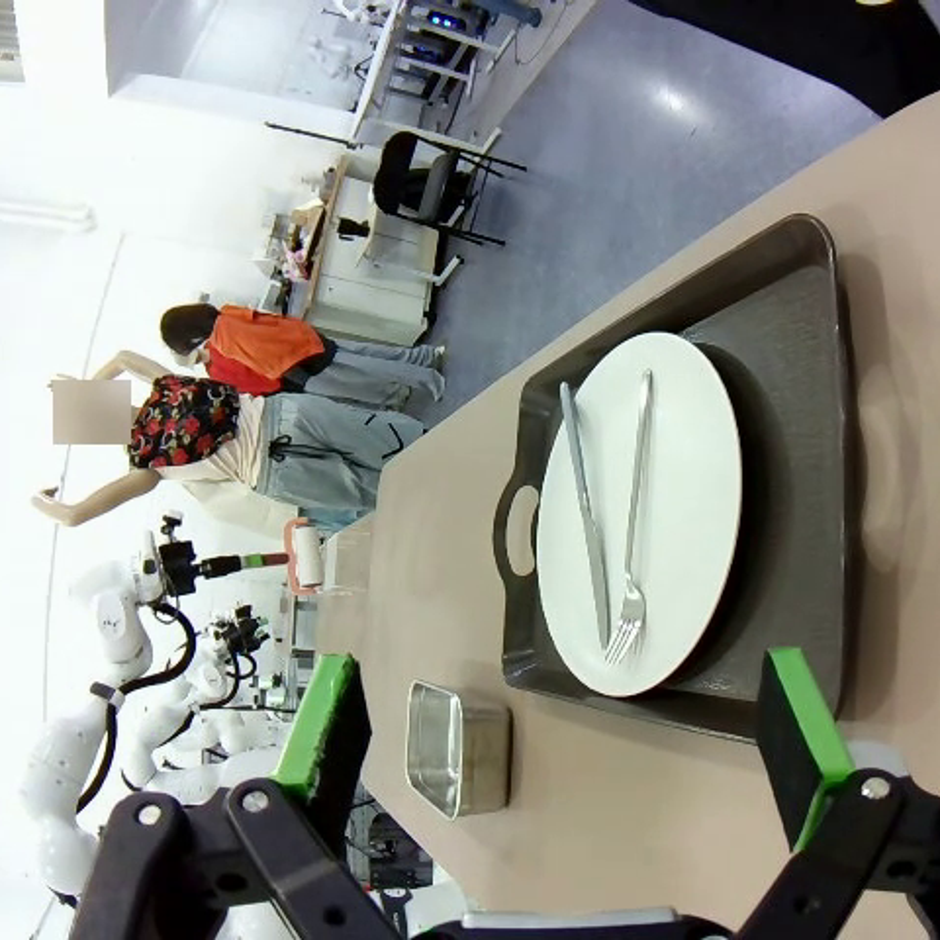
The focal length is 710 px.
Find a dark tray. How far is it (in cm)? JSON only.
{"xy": [762, 312], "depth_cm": 43.7}
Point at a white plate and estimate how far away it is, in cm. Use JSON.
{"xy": [694, 484], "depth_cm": 44.8}
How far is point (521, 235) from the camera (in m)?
3.291
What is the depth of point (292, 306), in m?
4.329
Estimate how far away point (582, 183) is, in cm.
276.4
